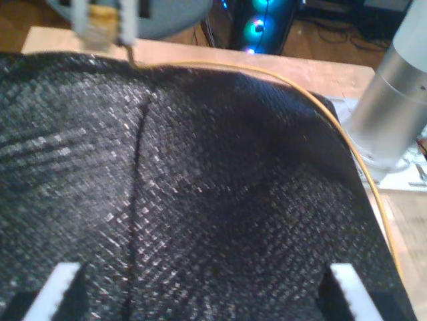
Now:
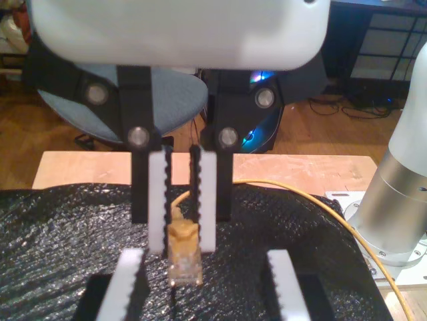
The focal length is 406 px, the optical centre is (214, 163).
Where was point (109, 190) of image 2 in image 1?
[95, 61]
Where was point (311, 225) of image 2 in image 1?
[303, 117]
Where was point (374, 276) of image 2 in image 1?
[359, 174]
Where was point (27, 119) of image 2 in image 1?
[20, 16]
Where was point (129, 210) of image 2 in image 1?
[114, 80]
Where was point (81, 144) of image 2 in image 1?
hidden
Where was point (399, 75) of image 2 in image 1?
hidden
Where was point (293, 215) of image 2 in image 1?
[285, 106]
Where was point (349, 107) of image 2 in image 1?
[358, 37]
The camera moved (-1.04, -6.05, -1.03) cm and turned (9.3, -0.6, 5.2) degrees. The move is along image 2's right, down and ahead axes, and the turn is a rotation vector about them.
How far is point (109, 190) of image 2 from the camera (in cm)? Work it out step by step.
Match in image 1: (95, 61)
Lens distortion: small
Corrected for the turn = (95, 61) rotated by (-9.3, 0.6, -5.2) degrees = (97, 140)
Shift in y = 140 - 190 = -50 px
Pixels from centre = 140 - 163 = -23 px
Depth = (focal length * move down - pixels from centre * move ahead) / shift = (406 * (-6.05) - (-23) * (-1.03)) / (-50) = (-2456.3 - 23.69) / (-50) = -2479.99 / (-50) = 49.6 cm
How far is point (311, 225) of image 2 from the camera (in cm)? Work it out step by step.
Match in image 1: (303, 117)
Lens distortion: small
Corrected for the turn = (303, 117) rotated by (-9.3, 0.6, -5.2) degrees = (305, 175)
Shift in y = 175 - 225 = -50 px
Pixels from centre = 175 - 163 = 12 px
Depth = (focal length * move down - pixels from centre * move ahead) / shift = (406 * (-6.05) - 12 * (-1.03)) / (-50) = (-2456.3 - (-12.36)) / (-50) = -2443.94 / (-50) = 48.9 cm
